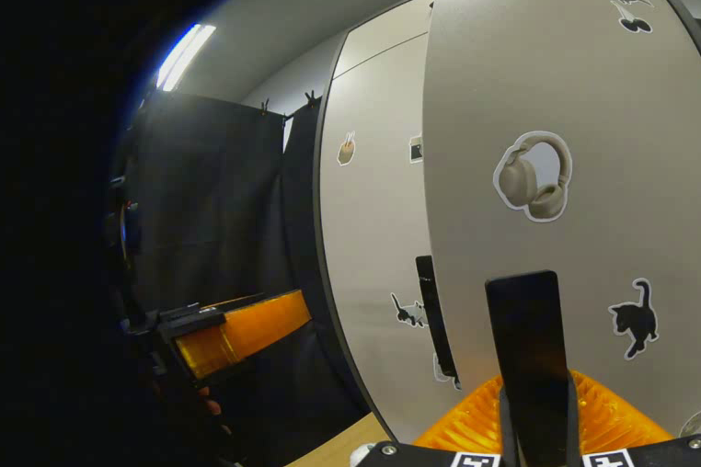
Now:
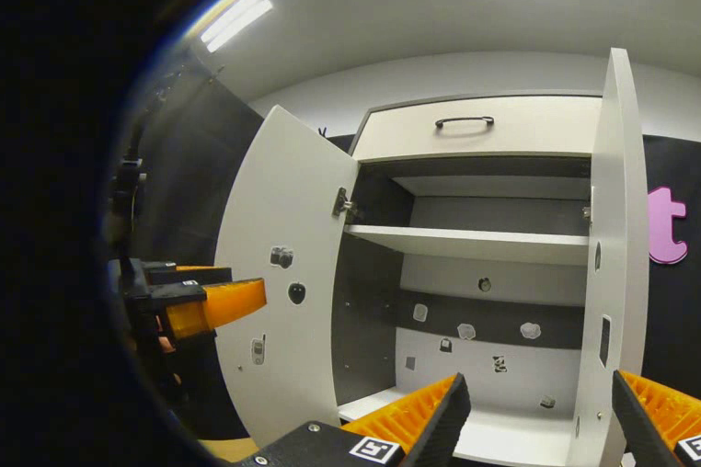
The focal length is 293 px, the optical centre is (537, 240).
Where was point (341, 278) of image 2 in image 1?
hidden
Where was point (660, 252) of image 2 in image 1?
out of view
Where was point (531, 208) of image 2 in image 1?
hidden
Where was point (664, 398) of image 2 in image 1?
on the gripper
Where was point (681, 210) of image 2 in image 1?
out of view
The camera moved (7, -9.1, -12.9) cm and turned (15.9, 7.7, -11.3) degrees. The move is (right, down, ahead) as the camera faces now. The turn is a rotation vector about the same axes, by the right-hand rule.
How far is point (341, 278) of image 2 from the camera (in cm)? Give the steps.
Same point in image 1: hidden, so can't triangulate
Depth by eye ≈ 47.6 cm
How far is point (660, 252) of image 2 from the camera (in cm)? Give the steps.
Same point in image 1: out of view, so can't triangulate
Depth by eye ≈ 82.0 cm
